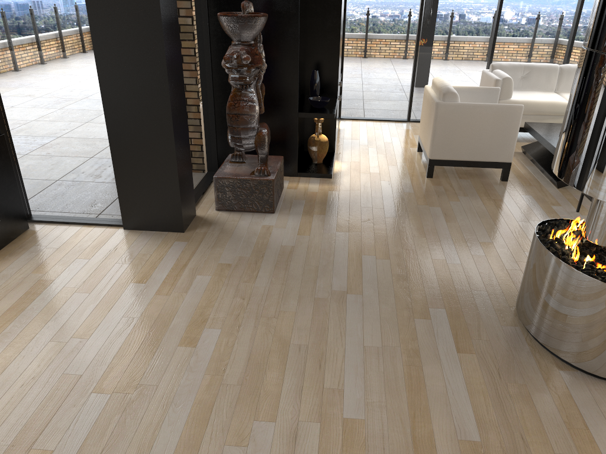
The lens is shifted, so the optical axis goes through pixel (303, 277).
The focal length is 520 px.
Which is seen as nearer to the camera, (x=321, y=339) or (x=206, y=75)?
(x=321, y=339)

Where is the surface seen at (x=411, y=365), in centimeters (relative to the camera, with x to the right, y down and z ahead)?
(56, 46, 272)

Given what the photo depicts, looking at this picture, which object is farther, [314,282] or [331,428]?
[314,282]

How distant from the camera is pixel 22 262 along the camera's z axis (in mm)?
3623

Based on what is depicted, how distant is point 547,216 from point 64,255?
390cm

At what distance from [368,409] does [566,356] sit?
111 cm

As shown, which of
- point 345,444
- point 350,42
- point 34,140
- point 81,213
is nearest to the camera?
point 345,444

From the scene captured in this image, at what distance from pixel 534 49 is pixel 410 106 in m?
1.72

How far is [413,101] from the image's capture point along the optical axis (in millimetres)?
7333

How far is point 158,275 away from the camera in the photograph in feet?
11.5

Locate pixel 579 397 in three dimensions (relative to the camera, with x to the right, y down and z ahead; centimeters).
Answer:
(134, 58, 253)

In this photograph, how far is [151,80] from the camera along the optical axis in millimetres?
3534

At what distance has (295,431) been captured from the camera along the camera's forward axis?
2311 millimetres

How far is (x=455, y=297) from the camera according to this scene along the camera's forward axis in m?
3.31

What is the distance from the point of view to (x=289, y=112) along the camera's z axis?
497 centimetres

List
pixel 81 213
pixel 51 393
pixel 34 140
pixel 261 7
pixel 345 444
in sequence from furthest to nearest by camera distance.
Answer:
1. pixel 261 7
2. pixel 81 213
3. pixel 34 140
4. pixel 51 393
5. pixel 345 444

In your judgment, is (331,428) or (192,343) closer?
(331,428)

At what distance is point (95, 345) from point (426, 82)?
604 centimetres

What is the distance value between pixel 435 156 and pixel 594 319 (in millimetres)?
3024

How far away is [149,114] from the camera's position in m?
3.65

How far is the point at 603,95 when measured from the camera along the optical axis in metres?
2.27

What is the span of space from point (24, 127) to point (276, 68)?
219cm

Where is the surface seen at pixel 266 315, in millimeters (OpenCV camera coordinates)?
(-216, 228, 3101)
